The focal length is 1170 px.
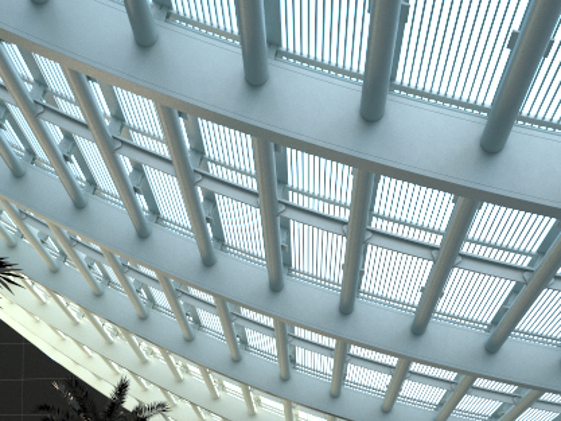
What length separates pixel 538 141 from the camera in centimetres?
969

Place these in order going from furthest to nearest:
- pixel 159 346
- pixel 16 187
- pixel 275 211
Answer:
pixel 159 346 → pixel 16 187 → pixel 275 211

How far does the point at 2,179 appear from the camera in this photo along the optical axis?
1627 centimetres

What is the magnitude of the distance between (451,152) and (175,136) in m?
3.12

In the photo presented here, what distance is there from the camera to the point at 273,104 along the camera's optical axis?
9.86 metres

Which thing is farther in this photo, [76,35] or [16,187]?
[16,187]

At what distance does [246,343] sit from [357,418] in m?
2.45

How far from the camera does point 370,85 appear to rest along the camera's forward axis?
920cm

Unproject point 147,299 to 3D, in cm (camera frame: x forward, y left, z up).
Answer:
(2204, 245, -157)

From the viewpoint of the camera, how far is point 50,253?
2156 centimetres

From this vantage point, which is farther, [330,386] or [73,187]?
[330,386]

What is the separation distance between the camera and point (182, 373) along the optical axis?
90.8ft

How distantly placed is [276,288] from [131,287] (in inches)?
198

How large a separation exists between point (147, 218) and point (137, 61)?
6240 mm

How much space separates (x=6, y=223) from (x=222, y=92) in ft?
45.2

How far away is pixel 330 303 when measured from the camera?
15590 mm

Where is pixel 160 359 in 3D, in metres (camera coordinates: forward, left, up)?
(28.78, 2.89, -3.51)

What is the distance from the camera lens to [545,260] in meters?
11.7

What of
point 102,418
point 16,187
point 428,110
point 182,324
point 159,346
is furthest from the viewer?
point 102,418

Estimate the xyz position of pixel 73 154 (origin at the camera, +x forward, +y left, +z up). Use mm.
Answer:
(15404, 2617, 711)

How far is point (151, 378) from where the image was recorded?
27.6 metres

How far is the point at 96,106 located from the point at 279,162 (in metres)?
1.90

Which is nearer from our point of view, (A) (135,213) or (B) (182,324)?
(A) (135,213)
